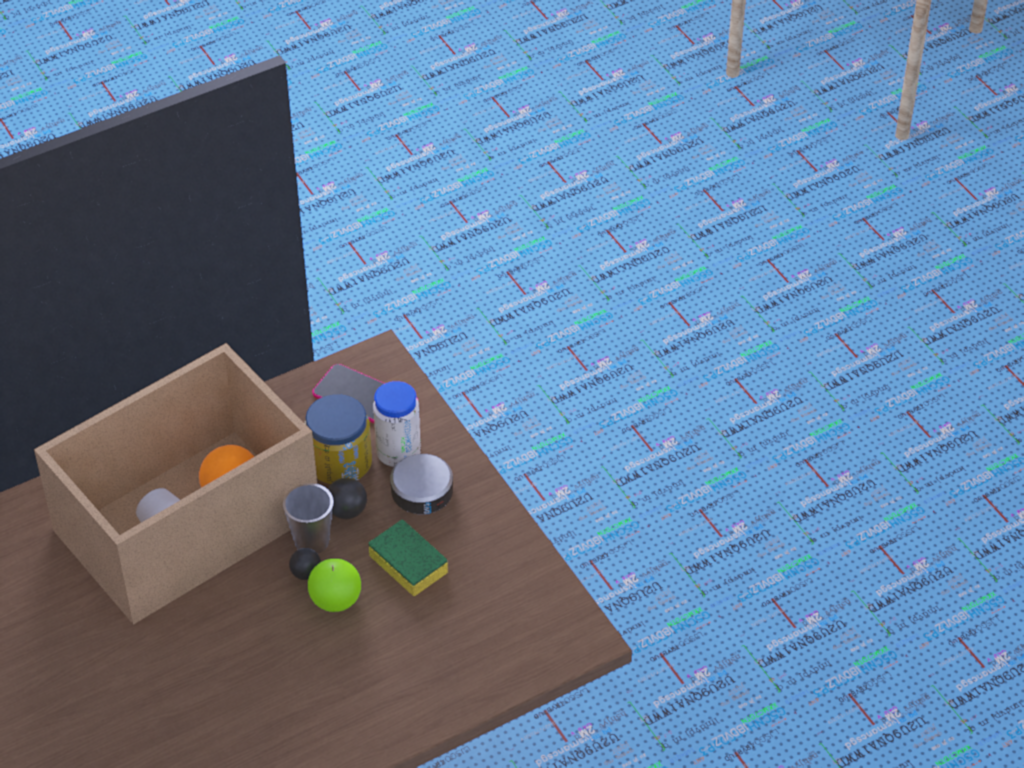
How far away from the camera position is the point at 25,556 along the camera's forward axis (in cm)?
321.2

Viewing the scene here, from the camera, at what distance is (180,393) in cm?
322.2

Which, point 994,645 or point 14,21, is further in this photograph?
point 14,21

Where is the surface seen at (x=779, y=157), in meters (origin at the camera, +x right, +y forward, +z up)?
(0.533, 4.772, 0.451)

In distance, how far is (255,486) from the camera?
312.7cm

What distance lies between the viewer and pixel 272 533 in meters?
3.218

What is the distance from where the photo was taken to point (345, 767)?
2991mm

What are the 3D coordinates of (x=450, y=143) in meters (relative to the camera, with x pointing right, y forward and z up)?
(-0.123, 4.802, 0.482)

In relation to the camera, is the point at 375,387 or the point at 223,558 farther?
the point at 375,387

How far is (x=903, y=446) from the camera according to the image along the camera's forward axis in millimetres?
4272

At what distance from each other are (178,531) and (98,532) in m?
0.101

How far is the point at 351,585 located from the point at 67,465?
411mm

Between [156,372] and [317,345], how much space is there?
0.690 metres

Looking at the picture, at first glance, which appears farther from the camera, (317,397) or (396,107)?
(396,107)

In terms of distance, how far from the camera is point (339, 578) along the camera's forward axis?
3.109 m

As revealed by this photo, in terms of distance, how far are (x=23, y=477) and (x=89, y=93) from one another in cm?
134.9

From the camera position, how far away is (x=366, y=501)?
323.6 centimetres
